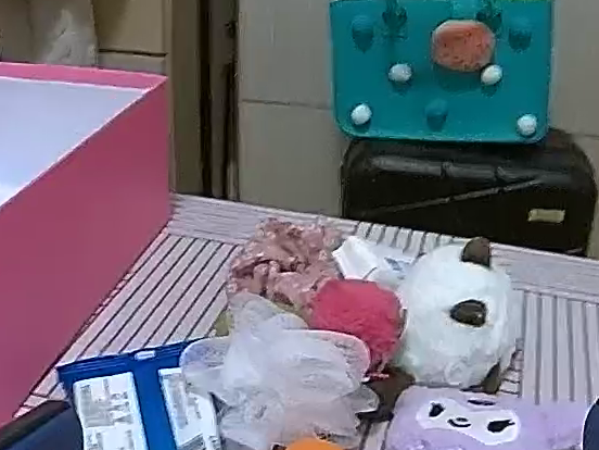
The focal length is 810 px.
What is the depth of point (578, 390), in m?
0.440
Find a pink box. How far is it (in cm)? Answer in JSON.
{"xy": [43, 176], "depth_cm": 39.8}
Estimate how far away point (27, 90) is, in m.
0.578
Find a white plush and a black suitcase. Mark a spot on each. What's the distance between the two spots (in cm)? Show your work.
White plush: at (453, 353), depth: about 40.4 cm
Black suitcase: at (532, 196), depth: about 107.4 cm
Gap in the image plane: about 23.9 cm
Depth gap = 107.4 - 40.4 = 67.0 cm
Straight-line distance = sqrt(gap in the image plane^2 + depth gap^2) = sqrt(23.9^2 + 67.0^2) = 71.1 cm
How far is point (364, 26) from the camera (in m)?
1.056
